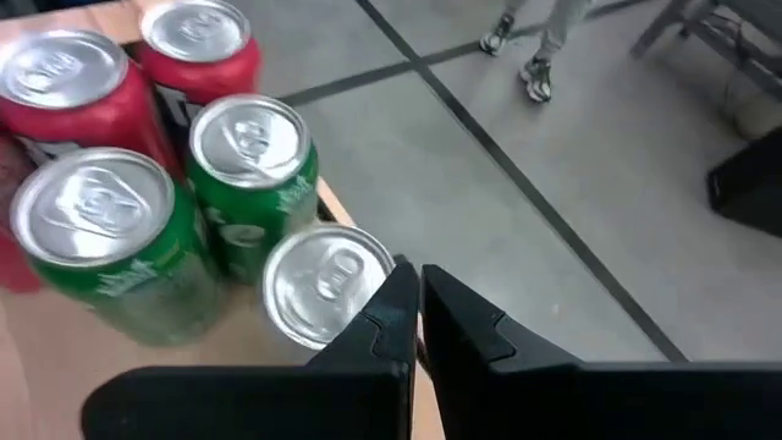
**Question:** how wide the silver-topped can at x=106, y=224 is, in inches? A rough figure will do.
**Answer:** Something like 2 inches.

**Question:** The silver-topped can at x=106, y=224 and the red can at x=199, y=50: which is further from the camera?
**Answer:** That's the red can.

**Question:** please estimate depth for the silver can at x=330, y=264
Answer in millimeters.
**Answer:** It's about 164 millimeters away.

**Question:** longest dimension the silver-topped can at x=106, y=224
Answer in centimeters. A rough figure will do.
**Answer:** Somewhere around 12 centimeters.

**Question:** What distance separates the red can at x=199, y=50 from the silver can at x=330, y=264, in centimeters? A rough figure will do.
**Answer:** That's roughly 14 centimeters.

